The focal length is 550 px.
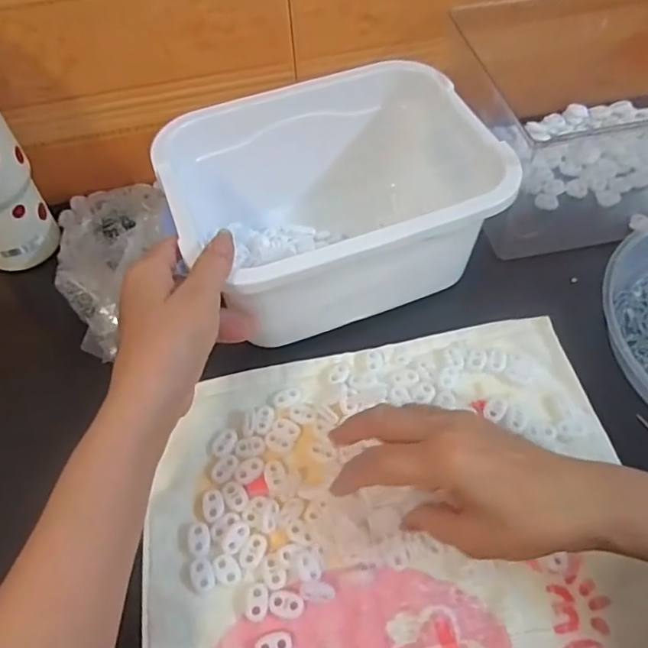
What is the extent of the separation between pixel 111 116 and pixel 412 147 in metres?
0.294

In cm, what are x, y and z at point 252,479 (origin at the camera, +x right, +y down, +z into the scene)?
(-5.1, 11.1, 39.4)

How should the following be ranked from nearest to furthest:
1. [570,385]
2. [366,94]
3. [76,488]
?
[76,488] → [570,385] → [366,94]

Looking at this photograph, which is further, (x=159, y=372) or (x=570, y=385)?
(x=570, y=385)

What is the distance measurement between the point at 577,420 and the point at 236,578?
0.871 feet

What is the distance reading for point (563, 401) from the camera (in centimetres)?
41.6

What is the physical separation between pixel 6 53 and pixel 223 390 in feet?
1.091

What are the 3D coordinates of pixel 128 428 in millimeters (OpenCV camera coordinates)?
(-100, 53, 281)

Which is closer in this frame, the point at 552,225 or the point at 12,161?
the point at 12,161

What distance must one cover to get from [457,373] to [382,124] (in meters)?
0.241

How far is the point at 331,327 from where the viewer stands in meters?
0.447

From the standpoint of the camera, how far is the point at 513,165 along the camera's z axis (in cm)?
40.0

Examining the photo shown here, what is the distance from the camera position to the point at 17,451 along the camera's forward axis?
475 mm

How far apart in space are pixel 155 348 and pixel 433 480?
16.3 cm

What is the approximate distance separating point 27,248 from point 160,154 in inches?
7.13

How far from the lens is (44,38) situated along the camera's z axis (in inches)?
18.11

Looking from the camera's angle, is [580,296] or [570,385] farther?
[580,296]

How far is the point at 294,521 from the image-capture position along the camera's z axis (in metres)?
0.374

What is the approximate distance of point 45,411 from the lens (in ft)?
1.648

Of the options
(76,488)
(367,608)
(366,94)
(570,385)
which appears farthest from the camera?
(366,94)

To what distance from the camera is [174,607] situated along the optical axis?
35.2 centimetres

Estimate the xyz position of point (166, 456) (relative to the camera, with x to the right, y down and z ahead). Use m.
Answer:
(-0.116, 0.098, 0.407)

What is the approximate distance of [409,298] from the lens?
0.469m
